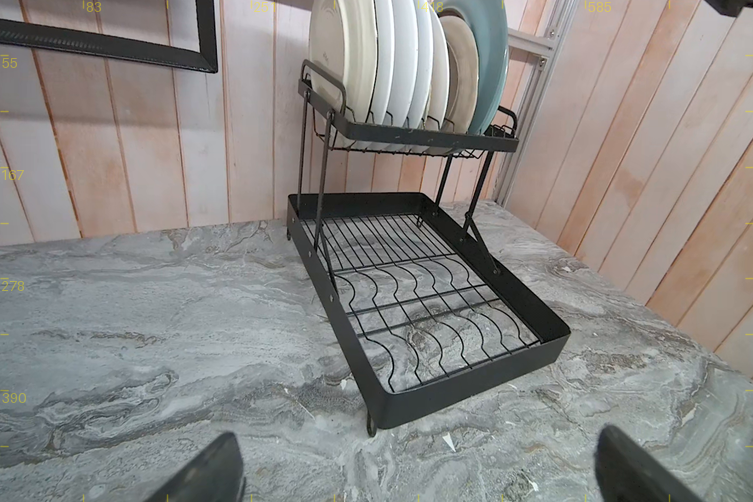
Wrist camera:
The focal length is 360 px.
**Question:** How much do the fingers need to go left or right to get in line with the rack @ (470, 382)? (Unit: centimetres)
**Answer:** 6.1 right

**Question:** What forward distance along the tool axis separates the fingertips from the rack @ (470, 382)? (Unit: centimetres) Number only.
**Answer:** 22.5

